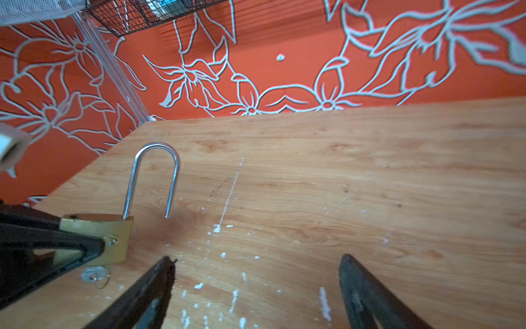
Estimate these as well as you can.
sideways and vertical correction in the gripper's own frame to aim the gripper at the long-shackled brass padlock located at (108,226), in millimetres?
left by 149 millimetres; down by 55 millimetres
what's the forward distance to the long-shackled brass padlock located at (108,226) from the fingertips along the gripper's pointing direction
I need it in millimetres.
approx. 78 millimetres
